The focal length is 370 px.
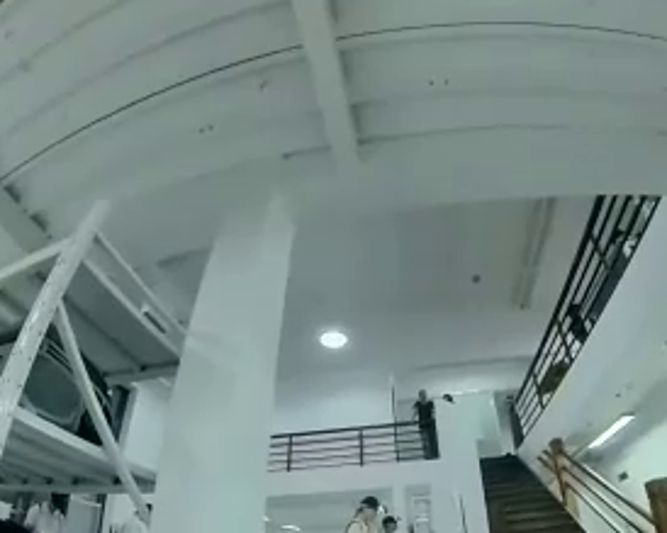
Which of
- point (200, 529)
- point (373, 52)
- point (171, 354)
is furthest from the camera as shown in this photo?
point (373, 52)

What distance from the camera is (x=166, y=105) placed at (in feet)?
5.640

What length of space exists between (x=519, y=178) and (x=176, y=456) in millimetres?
1738

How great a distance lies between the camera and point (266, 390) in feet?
3.835

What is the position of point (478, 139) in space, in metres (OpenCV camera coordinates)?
(0.693, -0.660, 1.817)

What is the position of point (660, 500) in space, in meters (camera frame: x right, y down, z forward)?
(2.524, 1.587, 1.756)

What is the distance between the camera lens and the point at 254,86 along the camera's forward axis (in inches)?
66.60

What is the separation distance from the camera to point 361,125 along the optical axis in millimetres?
1802

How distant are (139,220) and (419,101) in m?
1.557

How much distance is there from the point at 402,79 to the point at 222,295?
1.205 m

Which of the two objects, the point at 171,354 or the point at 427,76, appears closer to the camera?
the point at 171,354

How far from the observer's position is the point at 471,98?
5.553 feet

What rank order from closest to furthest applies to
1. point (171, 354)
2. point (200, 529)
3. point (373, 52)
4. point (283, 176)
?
point (200, 529) < point (171, 354) < point (373, 52) < point (283, 176)

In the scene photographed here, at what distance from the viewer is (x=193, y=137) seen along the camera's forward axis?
6.016 feet

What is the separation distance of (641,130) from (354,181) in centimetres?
157.7

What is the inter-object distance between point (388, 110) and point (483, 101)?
17.33 inches

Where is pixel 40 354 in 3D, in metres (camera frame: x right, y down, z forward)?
(-0.712, 0.158, 0.770)

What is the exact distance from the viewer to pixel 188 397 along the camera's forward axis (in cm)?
101.3

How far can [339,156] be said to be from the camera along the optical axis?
171.3 cm

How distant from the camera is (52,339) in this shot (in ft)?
2.677

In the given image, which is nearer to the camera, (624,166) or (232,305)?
(232,305)

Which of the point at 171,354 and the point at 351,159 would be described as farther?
the point at 351,159

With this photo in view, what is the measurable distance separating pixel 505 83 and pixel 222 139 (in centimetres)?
132.4
